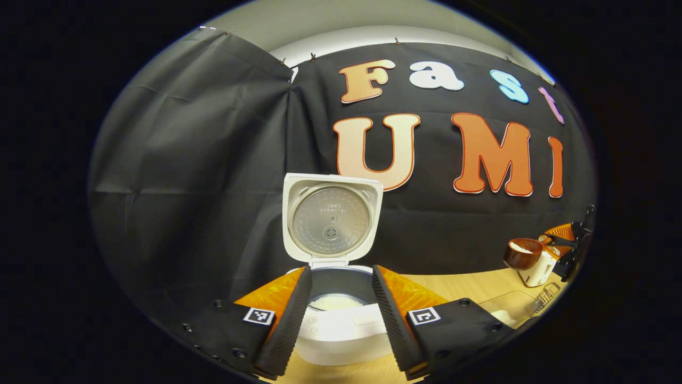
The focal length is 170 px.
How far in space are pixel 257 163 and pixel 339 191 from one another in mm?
468

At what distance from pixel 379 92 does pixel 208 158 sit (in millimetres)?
742

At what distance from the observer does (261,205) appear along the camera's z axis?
2.223 feet

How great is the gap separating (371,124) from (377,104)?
10.8 cm

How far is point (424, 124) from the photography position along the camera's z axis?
50.4cm

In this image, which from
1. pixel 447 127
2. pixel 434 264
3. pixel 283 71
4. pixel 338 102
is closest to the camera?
pixel 447 127

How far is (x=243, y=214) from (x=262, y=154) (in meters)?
0.312

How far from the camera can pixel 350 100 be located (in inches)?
25.85

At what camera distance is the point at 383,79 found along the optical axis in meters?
0.578

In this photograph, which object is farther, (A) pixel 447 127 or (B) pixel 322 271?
(A) pixel 447 127

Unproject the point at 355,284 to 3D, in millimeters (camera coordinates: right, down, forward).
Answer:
(43, 285, 413)

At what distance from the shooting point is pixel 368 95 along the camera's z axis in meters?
0.614

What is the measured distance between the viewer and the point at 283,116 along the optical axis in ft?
2.670

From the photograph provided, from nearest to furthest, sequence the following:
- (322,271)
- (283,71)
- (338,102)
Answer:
(322,271), (338,102), (283,71)

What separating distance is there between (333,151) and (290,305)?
2.305ft

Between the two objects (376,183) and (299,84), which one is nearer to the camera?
(376,183)

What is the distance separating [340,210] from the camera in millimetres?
425

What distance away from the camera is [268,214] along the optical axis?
2.275 feet

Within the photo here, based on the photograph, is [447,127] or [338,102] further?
[338,102]

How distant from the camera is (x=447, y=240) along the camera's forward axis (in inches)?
20.86

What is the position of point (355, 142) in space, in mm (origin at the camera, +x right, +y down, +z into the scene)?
(62, -236, 645)

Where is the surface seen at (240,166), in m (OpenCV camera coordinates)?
(-0.410, -0.132, 0.604)

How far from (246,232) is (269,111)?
0.678 m
